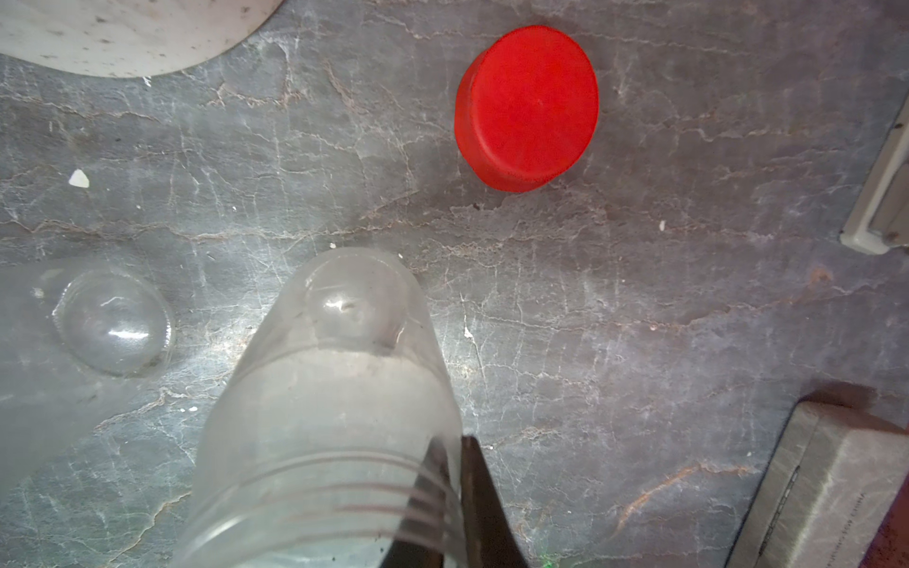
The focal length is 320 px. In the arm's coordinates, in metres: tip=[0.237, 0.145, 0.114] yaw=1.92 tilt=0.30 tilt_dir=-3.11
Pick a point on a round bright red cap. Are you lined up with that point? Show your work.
Round bright red cap: at (528, 95)
Spot straight below the gripper: (434, 333)
Gap right in the image ≈ 0.042 m
Gap up in the image ≈ 0.119 m
Image right, in the arm's axes = (cos(yaw), sin(yaw)) = (cos(1.92), sin(1.92)) = (-0.342, 0.940)
Image up, in the arm's axes = (-sin(yaw), cos(yaw)) = (-0.940, -0.342)
Move = gap right × image right + gap up × image up = 0.042 × (-0.342, 0.940) + 0.119 × (-0.940, -0.342) = (-0.126, -0.001) m
New position = tip + move = (0.237, 0.145) + (-0.126, -0.001) = (0.111, 0.144) m
Length of the move = √((-0.126)² + (-0.001)²) = 0.126 m
Lined up (within 0.02 m)? 0.126 ≥ 0.02, so no
